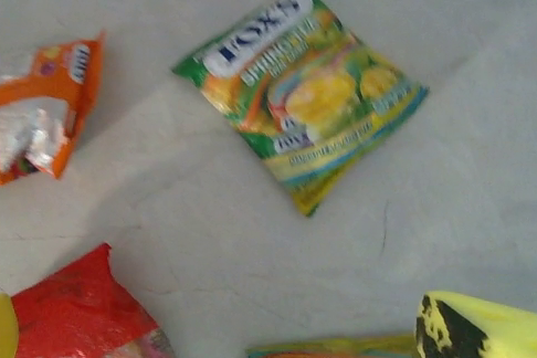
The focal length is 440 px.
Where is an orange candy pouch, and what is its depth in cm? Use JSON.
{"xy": [3, 119], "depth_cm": 31.3}
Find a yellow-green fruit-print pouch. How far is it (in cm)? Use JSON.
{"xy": [309, 95], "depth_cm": 31.8}
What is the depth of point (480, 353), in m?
0.072
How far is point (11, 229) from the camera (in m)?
0.347
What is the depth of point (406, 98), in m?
0.316
